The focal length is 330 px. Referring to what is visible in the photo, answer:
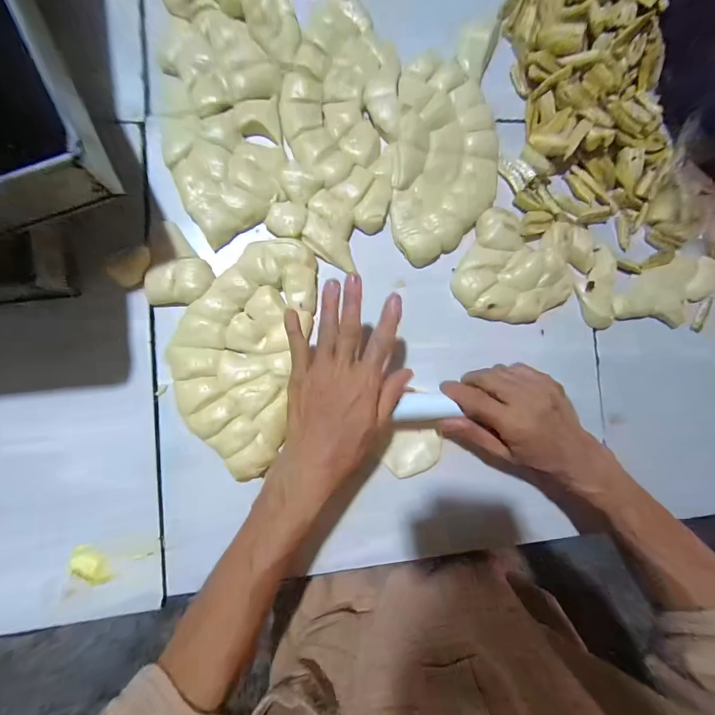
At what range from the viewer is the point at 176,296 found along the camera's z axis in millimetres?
338

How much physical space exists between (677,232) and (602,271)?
0.362 ft

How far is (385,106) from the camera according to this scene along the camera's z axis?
0.371m

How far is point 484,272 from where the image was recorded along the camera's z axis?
376 millimetres

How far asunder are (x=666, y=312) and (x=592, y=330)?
9.6 centimetres

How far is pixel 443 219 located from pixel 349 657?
419 mm

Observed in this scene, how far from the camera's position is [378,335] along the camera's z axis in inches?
11.13

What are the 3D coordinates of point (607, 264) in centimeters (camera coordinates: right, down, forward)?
(29.3, -10.9, 39.1)

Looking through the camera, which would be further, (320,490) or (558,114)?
(558,114)

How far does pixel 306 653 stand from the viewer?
281 mm

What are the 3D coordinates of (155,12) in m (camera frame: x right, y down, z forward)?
(-0.216, -0.369, 0.356)

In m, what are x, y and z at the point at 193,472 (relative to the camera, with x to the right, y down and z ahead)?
(-0.175, 0.123, 0.355)

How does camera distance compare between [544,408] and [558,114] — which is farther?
[558,114]

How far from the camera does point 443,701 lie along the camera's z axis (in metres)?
0.216

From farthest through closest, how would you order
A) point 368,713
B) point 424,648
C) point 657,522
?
point 657,522 > point 424,648 > point 368,713

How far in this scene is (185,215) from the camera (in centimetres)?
34.6

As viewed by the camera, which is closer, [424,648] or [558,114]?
[424,648]

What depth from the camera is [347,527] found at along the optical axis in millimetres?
350

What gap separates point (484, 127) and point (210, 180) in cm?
31.0

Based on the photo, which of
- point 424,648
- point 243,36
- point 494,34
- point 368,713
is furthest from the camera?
point 494,34

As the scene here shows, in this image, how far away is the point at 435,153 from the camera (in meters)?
0.373

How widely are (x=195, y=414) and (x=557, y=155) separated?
0.484 metres

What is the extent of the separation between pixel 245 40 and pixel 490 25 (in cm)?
27.1
